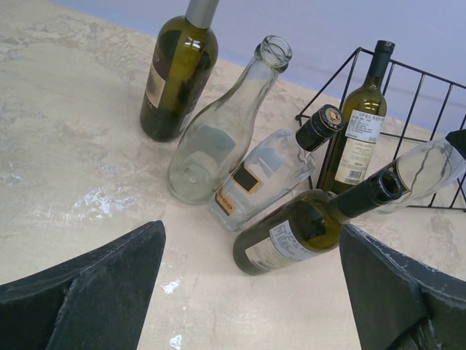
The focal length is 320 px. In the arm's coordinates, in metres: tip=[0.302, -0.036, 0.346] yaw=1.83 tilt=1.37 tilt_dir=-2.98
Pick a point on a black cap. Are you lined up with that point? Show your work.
Black cap: at (323, 124)
Where the gripper would land if it went straight down: (147, 306)
Gap right in the picture ≈ 0.099 m
Gap up in the picture ≈ 0.140 m
Picture right, in the arm's axes = (cos(yaw), sin(yaw)) = (cos(1.83), sin(1.83)) = (-0.256, 0.967)
Picture up, in the arm's axes = (-sin(yaw), cos(yaw)) = (-0.967, -0.256)
Move = gap right × picture right + gap up × picture up = 0.099 × (-0.256, 0.967) + 0.140 × (-0.967, -0.256) = (-0.161, 0.060) m
Goal = tip + move = (0.302, -0.036) + (-0.161, 0.060) = (0.141, 0.024) m
Distance to move = √((-0.161)² + 0.060²) = 0.172 m
Lined up (within 0.02 m)? 0.172 ≥ 0.02, so no
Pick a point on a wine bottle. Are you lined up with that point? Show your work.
Wine bottle: at (295, 233)
Where the gripper would land if it went straight down: (147, 306)
Gap right in the picture ≈ 0.122 m
Gap up in the picture ≈ 0.063 m
Picture right, in the arm's axes = (cos(yaw), sin(yaw)) = (cos(1.83), sin(1.83)) = (-0.256, 0.967)
Picture up, in the arm's axes = (-sin(yaw), cos(yaw)) = (-0.967, -0.256)
Move = gap right × picture right + gap up × picture up = 0.122 × (-0.256, 0.967) + 0.063 × (-0.967, -0.256) = (-0.092, 0.102) m
Goal = tip + move = (0.302, -0.036) + (-0.092, 0.102) = (0.210, 0.066) m
Distance to move = √((-0.092)² + 0.102²) = 0.137 m
Lined up (within 0.02 m)? 0.137 ≥ 0.02, so no
